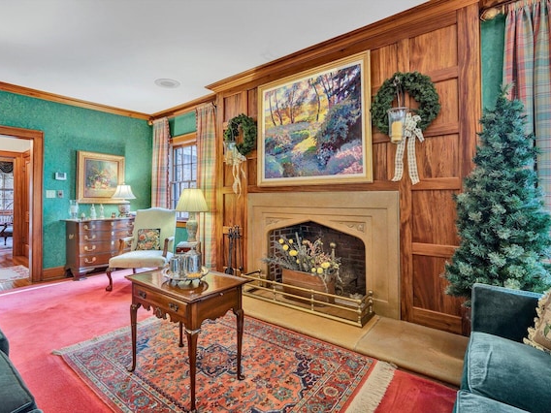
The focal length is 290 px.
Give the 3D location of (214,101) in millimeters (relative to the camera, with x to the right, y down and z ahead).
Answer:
(-967, -1670, 4575)

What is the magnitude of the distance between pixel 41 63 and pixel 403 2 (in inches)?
159

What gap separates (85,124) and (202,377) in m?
4.72

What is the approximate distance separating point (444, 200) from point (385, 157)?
66cm

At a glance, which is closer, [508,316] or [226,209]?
[508,316]

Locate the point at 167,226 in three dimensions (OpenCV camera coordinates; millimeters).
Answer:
(-1612, 297, 4268)

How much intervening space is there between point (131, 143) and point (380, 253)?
15.9ft

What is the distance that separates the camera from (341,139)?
3082 mm

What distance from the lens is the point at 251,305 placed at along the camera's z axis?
3.20 m

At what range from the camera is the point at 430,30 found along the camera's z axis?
265 cm

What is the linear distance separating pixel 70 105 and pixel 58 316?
3.45m

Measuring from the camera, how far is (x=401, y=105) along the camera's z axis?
108 inches

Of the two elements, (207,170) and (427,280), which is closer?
(427,280)

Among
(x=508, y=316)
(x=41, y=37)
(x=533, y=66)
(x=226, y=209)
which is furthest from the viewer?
(x=226, y=209)

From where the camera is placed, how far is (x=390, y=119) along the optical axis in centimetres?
268

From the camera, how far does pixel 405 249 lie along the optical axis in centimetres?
274

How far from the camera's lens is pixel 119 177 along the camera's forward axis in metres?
5.24

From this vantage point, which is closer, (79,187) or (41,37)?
(41,37)

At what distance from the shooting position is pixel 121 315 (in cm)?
301

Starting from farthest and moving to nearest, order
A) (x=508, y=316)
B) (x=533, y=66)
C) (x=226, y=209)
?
(x=226, y=209), (x=533, y=66), (x=508, y=316)

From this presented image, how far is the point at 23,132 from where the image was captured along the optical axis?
165 inches

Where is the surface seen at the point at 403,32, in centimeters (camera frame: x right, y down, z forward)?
(120, -164, 276)

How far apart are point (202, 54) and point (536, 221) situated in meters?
3.46
